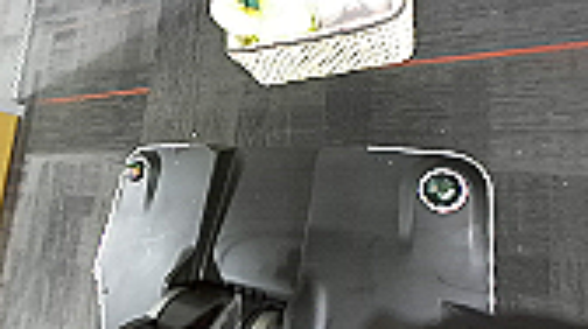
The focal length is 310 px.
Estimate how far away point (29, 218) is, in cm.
120.2
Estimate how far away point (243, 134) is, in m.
0.852
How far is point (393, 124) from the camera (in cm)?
69.1
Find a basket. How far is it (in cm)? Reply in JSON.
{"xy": [376, 43], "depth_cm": 62.8}
